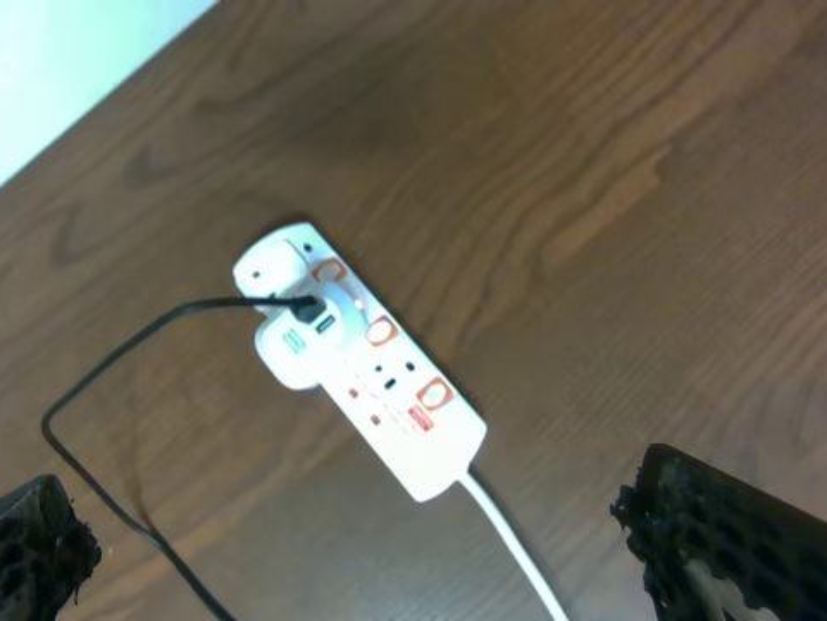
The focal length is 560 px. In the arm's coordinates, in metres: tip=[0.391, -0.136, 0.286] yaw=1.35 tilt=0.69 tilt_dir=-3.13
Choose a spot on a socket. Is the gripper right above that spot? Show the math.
Socket: pixel (367, 385)
Spot straight below the gripper: (418, 462)
Error right in the picture ≈ -0.031 m
Error up in the picture ≈ 0.048 m
Picture right, in the arm's axes = (cos(yaw), sin(yaw)) = (cos(1.35), sin(1.35)) = (0.219, 0.976)
Picture up, in the arm's axes = (-sin(yaw), cos(yaw)) = (-0.976, 0.219)
Move = error right × picture right + error up × picture up = -0.031 × (0.219, 0.976) + 0.048 × (-0.976, 0.219) = (-0.054, -0.020) m
Goal = tip + move = (0.391, -0.136) + (-0.054, -0.020) = (0.337, -0.156) m
Distance to move = √((-0.054)² + (-0.020)²) = 0.058 m
Lined up (within 0.02 m)? 0.058 ≥ 0.02, so no
